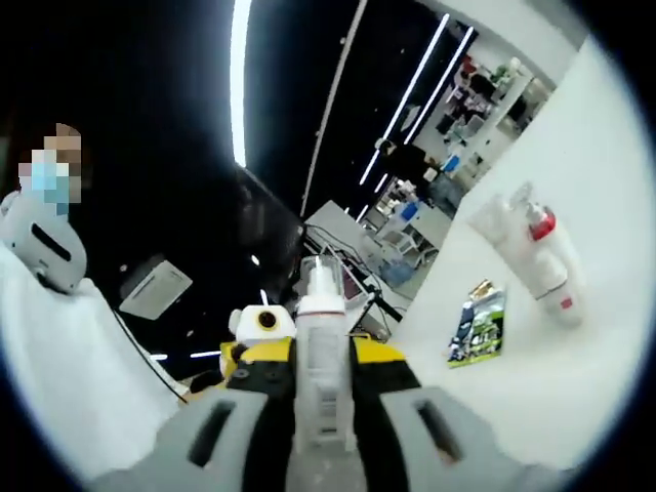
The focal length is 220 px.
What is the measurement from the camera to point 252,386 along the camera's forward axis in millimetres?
64

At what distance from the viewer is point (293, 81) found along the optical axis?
1.923m

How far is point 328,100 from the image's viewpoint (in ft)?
8.196

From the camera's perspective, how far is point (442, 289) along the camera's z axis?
0.566 m

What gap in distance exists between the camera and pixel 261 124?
214.4 cm

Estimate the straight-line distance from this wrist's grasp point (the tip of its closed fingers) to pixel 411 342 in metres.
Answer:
0.460

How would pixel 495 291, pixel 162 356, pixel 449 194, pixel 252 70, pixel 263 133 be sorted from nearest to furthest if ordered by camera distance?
pixel 495 291 → pixel 252 70 → pixel 449 194 → pixel 263 133 → pixel 162 356

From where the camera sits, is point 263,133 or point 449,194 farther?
point 263,133

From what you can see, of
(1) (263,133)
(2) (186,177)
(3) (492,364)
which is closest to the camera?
(3) (492,364)

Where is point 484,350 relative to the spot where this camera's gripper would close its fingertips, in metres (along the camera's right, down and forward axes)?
(0.237, 0.110, 0.111)

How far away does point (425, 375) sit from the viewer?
0.326 metres

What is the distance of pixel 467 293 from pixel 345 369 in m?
0.460

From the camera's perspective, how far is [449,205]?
6.791 ft

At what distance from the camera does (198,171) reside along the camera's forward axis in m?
1.868

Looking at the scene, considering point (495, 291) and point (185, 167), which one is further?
point (185, 167)

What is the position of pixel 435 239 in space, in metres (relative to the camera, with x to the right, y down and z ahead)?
(1.612, -0.082, 2.899)

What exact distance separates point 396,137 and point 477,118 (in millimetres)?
2547

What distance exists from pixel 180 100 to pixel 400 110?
4.425 m

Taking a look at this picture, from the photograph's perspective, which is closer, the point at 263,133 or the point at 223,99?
the point at 223,99

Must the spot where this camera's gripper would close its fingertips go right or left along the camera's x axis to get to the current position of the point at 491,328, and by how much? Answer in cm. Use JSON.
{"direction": "right", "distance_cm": 26.2}

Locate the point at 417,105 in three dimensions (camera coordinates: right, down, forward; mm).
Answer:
(2336, -3571, 4279)

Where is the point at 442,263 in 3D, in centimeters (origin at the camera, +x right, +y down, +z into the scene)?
(43.1, 7.1, 71.4)

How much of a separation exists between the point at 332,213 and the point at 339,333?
16.636 feet

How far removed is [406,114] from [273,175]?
402.0cm

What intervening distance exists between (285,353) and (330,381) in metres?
0.026

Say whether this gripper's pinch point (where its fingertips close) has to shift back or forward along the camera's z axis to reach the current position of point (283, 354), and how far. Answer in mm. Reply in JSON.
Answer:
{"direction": "back", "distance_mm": 40}

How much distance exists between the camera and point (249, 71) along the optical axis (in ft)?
4.766
